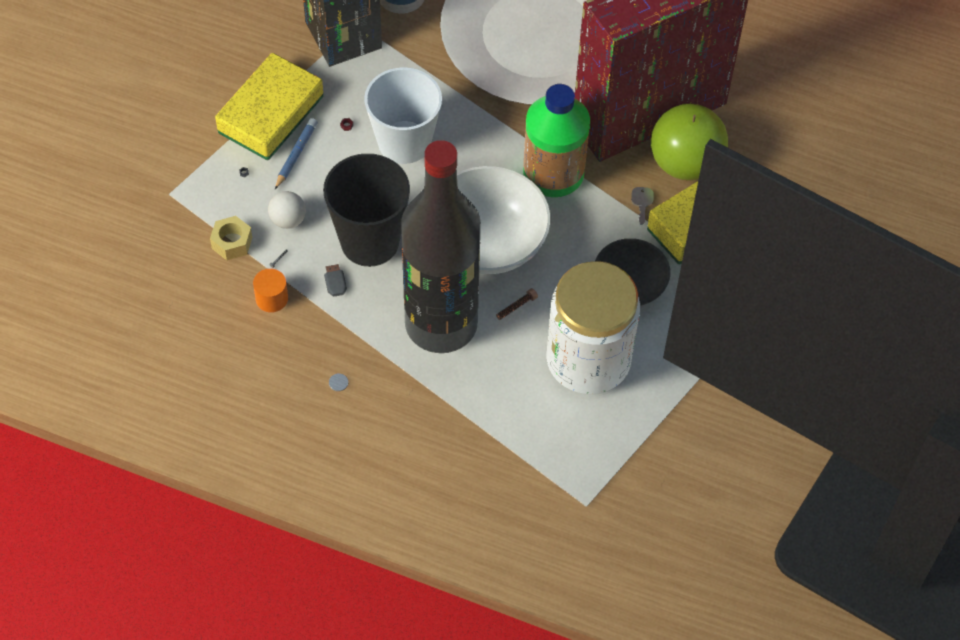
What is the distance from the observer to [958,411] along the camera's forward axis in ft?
5.375

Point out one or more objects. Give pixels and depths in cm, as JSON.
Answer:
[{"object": "ball", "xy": [286, 209], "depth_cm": 203.3}, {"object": "bottle", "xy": [556, 142], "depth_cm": 200.6}]

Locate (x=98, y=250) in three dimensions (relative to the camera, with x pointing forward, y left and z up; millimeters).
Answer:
(2050, 404, 74)

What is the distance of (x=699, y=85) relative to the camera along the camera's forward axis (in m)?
2.094

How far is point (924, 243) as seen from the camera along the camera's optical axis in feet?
6.794

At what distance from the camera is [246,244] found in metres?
2.034

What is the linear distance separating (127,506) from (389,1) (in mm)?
821

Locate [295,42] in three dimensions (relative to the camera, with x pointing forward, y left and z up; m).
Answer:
(2.194, 0.209, 0.314)

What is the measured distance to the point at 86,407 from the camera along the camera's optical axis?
1.955m

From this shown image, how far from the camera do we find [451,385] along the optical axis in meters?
1.972

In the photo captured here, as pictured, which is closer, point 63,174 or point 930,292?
point 930,292

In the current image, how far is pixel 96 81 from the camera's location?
2162 mm

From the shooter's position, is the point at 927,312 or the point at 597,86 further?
the point at 597,86

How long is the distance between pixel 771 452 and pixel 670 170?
332mm

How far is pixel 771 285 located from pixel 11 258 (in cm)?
83.9

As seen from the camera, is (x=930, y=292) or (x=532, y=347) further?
(x=532, y=347)

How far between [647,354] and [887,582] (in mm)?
335

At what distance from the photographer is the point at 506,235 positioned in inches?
81.11
